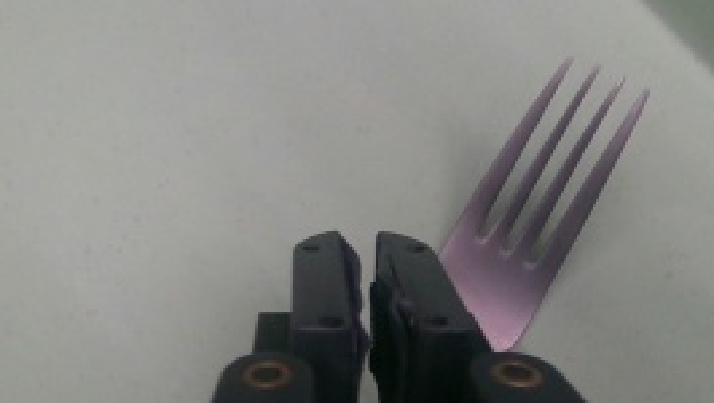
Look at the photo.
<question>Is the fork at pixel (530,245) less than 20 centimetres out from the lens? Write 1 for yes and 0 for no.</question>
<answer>1</answer>
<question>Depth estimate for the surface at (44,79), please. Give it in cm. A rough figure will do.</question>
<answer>around 15 centimetres</answer>
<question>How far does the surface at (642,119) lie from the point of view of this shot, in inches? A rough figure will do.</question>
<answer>around 6 inches</answer>
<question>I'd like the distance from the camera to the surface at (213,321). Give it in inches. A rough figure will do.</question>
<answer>around 5 inches</answer>
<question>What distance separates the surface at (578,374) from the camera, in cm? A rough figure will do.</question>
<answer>around 13 centimetres</answer>
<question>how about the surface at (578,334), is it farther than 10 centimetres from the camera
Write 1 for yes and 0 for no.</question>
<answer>1</answer>
